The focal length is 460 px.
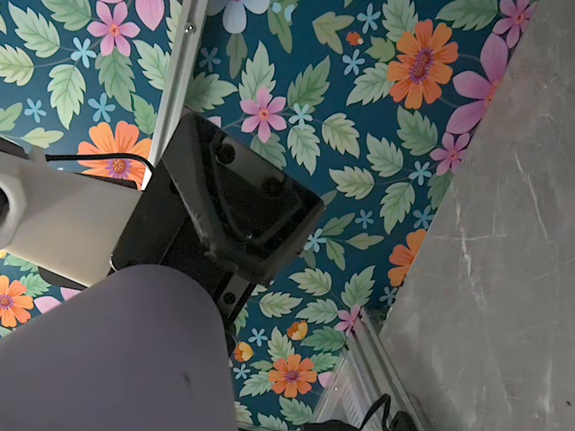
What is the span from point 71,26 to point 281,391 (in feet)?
2.114

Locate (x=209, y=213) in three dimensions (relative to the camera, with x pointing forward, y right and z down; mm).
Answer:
(162, -28, 0)

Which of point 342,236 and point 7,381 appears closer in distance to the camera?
point 7,381

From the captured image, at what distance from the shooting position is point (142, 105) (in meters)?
0.640

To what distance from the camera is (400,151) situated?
71.3 centimetres

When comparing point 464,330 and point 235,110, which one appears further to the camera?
point 235,110

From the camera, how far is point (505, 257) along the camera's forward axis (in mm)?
507

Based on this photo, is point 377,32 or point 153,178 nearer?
point 153,178

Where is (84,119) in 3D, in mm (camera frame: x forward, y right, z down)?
(635, -287, -124)

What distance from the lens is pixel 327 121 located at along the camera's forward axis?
68.6 centimetres

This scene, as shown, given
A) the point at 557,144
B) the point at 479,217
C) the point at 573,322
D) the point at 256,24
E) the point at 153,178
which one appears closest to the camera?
the point at 153,178

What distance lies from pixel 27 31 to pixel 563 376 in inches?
27.44

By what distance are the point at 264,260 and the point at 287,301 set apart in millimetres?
620

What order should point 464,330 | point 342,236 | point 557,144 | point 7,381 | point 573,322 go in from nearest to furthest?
point 7,381 < point 573,322 < point 557,144 < point 464,330 < point 342,236

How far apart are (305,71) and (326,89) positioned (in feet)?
0.123

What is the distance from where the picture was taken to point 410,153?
71.6 cm

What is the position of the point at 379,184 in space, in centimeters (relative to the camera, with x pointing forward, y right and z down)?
(72.6, 13.6, -3.9)

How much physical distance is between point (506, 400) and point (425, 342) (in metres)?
0.151

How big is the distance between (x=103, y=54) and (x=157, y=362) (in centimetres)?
61.0

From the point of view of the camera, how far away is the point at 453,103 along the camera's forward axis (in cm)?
70.0

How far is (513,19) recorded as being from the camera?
2.210 feet

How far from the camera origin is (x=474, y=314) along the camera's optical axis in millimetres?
521

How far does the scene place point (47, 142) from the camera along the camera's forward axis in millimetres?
637
